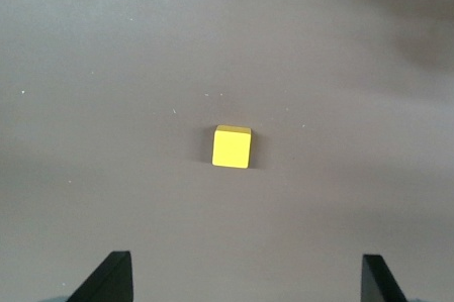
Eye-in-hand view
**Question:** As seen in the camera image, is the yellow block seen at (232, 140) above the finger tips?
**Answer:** Yes.

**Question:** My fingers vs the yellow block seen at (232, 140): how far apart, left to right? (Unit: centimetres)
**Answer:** For the yellow block seen at (232, 140): 4.5 cm left.

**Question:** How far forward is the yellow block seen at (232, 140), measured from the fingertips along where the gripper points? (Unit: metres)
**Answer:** Looks like 0.362 m.

